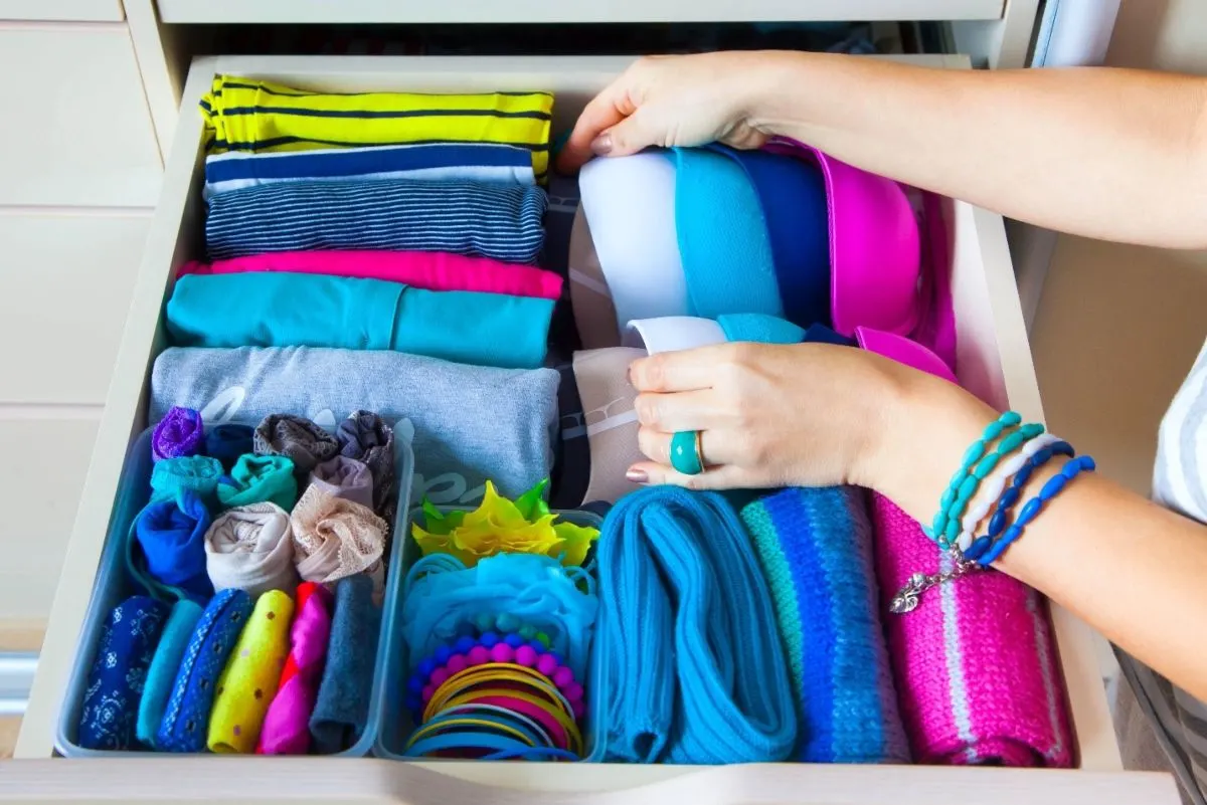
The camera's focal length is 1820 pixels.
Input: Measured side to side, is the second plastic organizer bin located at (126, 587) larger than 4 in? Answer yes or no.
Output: yes
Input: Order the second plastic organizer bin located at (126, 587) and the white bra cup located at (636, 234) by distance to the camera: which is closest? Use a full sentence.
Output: Checking the second plastic organizer bin located at (126, 587) against the white bra cup located at (636, 234), the one with less depth is the second plastic organizer bin.
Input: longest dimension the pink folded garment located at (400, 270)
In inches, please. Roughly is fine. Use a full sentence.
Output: The true length of the pink folded garment located at (400, 270), not its pixel size, is 9 in.
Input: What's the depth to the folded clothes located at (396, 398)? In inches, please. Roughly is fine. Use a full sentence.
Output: In this image, the depth of the folded clothes located at (396, 398) is roughly 39 in.
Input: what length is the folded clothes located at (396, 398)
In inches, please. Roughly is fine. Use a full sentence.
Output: The real-world length of the folded clothes located at (396, 398) comes to approximately 9 in.
